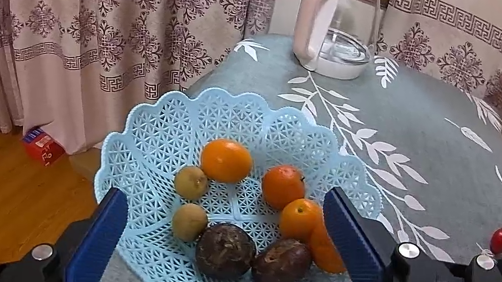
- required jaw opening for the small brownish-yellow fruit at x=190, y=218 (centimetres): 2.4
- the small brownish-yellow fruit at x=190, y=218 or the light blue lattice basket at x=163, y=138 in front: small brownish-yellow fruit
